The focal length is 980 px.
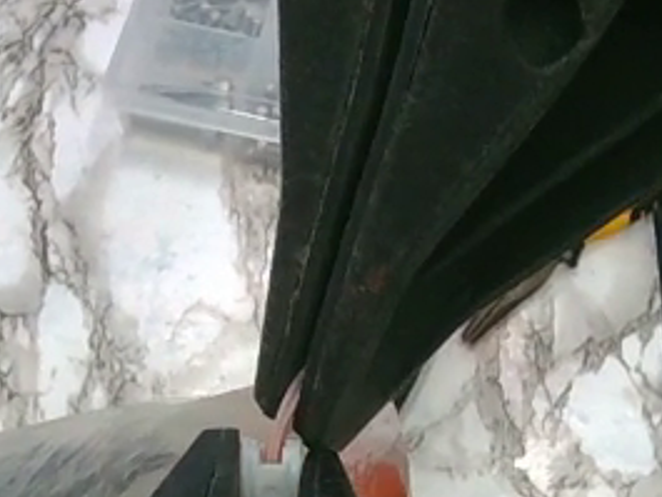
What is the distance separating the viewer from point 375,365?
0.136m

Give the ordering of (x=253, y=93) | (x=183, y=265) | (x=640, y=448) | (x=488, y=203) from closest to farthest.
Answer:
(x=488, y=203)
(x=640, y=448)
(x=183, y=265)
(x=253, y=93)

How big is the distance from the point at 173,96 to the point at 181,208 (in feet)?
0.204

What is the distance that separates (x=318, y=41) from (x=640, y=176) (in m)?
0.056

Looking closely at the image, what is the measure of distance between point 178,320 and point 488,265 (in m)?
0.338

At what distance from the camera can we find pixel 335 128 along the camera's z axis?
11.6 cm

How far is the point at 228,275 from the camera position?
0.480 metres

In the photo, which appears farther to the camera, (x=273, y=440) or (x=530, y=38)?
(x=273, y=440)

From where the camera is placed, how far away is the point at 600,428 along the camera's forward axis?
1.485ft

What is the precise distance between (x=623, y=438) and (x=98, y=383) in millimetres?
246

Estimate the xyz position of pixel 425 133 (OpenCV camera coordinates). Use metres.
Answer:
(0.010, -0.012, 0.108)

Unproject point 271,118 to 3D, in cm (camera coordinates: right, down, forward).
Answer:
(-3.1, -6.5, 50.8)

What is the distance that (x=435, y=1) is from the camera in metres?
0.099

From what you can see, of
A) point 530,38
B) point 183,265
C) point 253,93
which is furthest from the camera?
point 253,93

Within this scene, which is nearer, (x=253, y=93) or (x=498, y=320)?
(x=498, y=320)

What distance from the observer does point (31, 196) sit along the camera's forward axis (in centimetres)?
49.6

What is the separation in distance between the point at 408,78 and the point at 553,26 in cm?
1.9

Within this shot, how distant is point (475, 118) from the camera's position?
103 mm

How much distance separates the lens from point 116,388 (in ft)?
1.479

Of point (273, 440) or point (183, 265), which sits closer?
point (273, 440)

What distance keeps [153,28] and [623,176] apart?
0.434m

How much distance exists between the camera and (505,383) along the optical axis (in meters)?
0.461

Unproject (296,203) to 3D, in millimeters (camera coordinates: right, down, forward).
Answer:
(-4, -5, 126)
